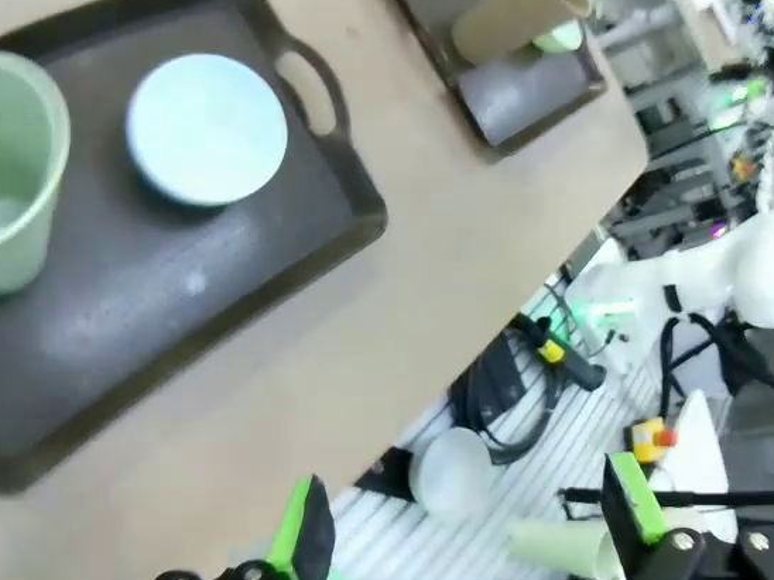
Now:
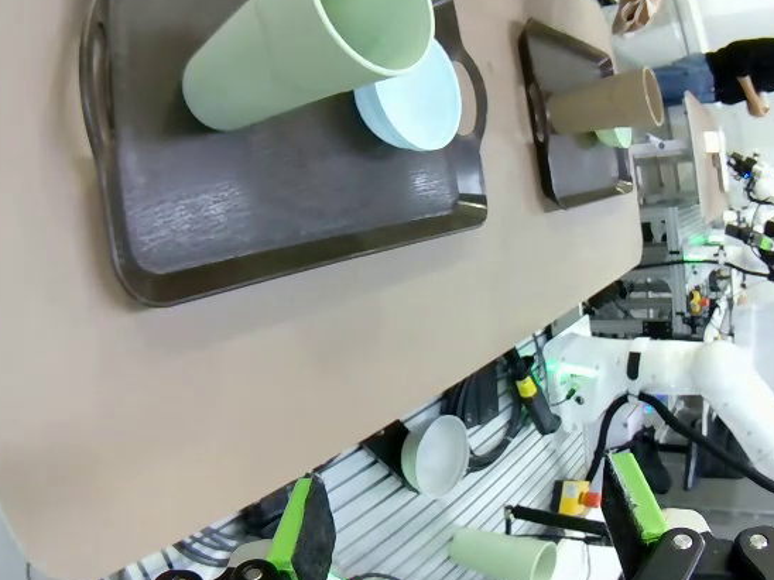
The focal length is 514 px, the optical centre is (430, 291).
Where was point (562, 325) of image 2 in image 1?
[580, 261]
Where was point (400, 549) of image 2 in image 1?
[449, 569]
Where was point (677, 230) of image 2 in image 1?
[694, 101]
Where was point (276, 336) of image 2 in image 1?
[161, 464]
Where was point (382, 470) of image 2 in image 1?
[398, 503]
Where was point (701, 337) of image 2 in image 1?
[755, 206]
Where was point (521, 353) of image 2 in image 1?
[534, 317]
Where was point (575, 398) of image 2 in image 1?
[618, 338]
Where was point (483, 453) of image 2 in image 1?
[521, 438]
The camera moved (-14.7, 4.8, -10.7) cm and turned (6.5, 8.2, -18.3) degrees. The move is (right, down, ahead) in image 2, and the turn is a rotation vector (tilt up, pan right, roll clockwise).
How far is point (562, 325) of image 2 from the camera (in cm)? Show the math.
Match in image 1: (580, 261)
Lens distortion: small
Without the rotation = (580, 261) rotated by (-6.5, -8.2, 18.3) degrees = (497, 354)
Parallax in x = 497 - 562 = -65 px
Pixels from centre = 497 - 430 = 67 px
Depth = (focal length · move right - pixels from centre · move ahead) / parallax = (514 · (-14.7) - 67 · (-10.7)) / (-65) = (-7555.8 - (-716.9)) / (-65) = -6838.9 / (-65) = 105.2 cm
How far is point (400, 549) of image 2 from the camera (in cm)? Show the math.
Match in image 1: (449, 569)
Lens distortion: too large to triangulate
Depth ≈ 68.2 cm
